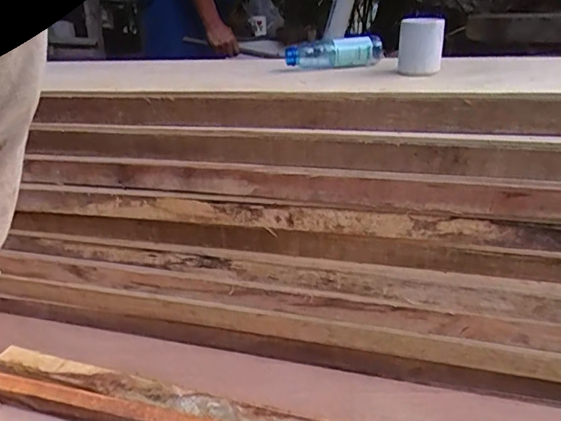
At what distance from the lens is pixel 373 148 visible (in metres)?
0.84

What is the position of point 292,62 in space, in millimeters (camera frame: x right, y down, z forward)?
(28, -328, 1044)

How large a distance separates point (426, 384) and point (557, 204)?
0.46 m

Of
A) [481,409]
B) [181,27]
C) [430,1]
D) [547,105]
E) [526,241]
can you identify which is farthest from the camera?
[430,1]

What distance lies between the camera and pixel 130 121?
0.94 meters

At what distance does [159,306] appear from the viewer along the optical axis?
1.14 meters

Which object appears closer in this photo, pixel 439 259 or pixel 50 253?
pixel 439 259

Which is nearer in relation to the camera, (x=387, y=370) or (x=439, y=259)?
(x=439, y=259)

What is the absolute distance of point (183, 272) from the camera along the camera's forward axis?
1.08m

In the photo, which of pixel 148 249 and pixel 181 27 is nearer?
pixel 148 249

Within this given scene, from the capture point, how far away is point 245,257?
101.5 cm

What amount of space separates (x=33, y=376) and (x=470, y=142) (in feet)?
3.20

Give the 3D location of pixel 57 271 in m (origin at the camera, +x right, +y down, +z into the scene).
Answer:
(-0.552, 0.151, 1.169)

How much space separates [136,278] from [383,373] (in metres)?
0.61

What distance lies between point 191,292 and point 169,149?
345 millimetres

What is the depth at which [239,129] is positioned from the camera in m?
0.90

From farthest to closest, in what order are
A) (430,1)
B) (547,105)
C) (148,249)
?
(430,1)
(148,249)
(547,105)

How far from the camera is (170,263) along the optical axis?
3.540 feet

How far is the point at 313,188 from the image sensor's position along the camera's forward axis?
90.3 centimetres

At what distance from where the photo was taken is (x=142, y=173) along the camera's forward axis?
0.98 metres

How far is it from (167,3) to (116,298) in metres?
1.09

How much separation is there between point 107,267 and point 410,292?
0.70 m

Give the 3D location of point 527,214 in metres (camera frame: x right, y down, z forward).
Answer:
(0.425, 0.006, 0.813)
